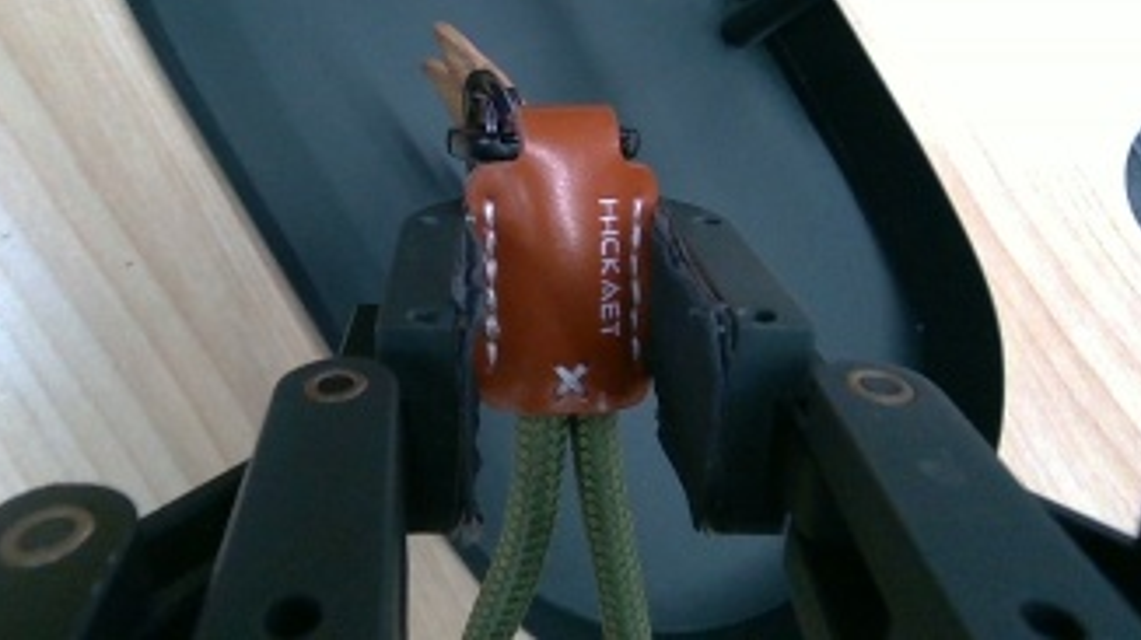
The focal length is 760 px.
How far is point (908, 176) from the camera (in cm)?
20.1
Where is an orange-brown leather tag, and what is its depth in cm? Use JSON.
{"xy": [561, 204], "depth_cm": 9.5}
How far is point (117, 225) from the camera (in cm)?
19.7
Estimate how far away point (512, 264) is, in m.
0.096
